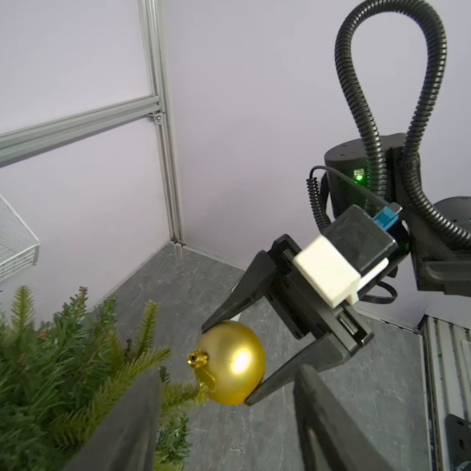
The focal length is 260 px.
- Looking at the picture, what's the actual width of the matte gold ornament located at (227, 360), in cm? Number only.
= 5.1
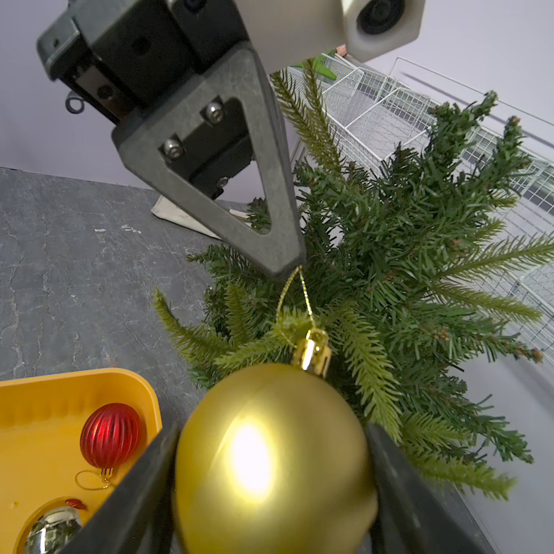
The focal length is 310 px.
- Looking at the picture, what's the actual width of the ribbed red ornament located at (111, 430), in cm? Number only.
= 5.5
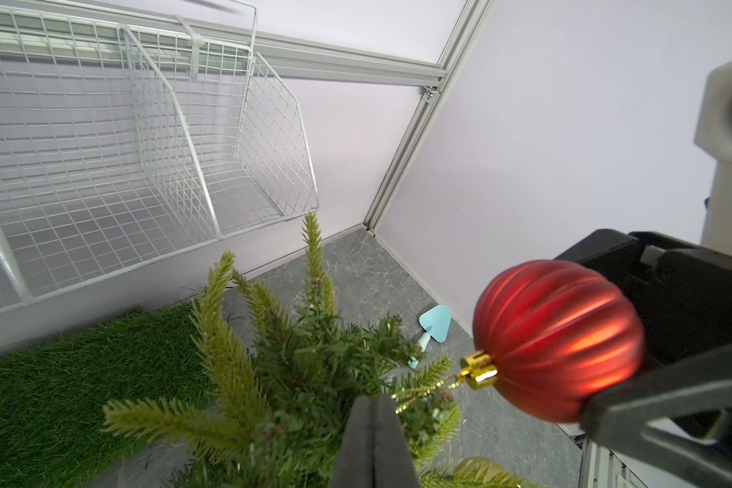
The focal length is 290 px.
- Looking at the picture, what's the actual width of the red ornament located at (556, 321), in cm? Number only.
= 5.0
